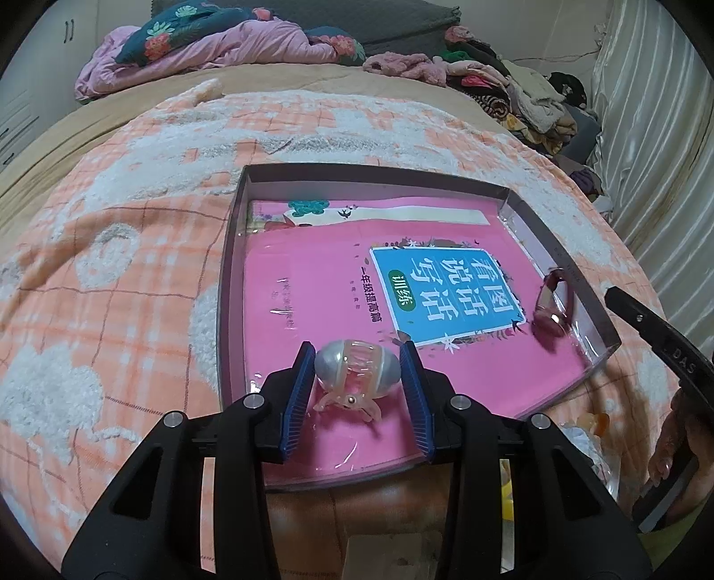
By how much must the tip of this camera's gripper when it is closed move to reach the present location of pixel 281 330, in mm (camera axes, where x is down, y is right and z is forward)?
(-7, -44, 27)

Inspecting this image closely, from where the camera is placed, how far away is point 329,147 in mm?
323

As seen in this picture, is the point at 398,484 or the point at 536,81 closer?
the point at 398,484

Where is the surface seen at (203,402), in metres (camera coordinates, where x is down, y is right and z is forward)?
(0.064, -0.083, 0.122)

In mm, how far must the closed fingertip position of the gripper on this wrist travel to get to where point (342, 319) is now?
43

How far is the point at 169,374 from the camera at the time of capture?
125 millimetres

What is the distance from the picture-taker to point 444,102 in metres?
0.769

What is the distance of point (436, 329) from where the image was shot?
176 mm

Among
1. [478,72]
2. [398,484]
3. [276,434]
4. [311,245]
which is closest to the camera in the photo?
[276,434]

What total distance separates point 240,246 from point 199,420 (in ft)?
0.431

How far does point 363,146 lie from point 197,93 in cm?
41.3

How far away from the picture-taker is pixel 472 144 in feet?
1.620

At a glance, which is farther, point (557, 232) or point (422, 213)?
point (557, 232)

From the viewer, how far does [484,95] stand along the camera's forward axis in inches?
44.74

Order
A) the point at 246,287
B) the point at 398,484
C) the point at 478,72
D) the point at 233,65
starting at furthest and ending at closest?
the point at 478,72
the point at 233,65
the point at 246,287
the point at 398,484

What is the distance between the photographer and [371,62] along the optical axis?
943 mm

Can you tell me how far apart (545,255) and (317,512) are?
31.0 centimetres

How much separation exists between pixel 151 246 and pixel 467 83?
167.4 cm

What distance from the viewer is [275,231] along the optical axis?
8.24 inches

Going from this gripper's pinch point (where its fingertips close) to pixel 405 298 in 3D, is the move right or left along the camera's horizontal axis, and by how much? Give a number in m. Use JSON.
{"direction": "right", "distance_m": 0.034}

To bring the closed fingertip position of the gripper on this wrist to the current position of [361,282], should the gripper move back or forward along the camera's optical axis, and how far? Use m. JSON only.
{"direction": "forward", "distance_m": 0.060}

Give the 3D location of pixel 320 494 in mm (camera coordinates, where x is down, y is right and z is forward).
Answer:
(103, -18, 106)

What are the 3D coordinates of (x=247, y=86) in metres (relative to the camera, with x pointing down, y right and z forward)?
(-0.536, -0.294, 0.561)

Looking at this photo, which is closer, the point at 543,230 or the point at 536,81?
the point at 543,230

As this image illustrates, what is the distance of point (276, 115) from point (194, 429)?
465 mm

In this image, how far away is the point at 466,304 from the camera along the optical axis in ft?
0.640

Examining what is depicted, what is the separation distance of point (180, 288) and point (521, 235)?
0.343m
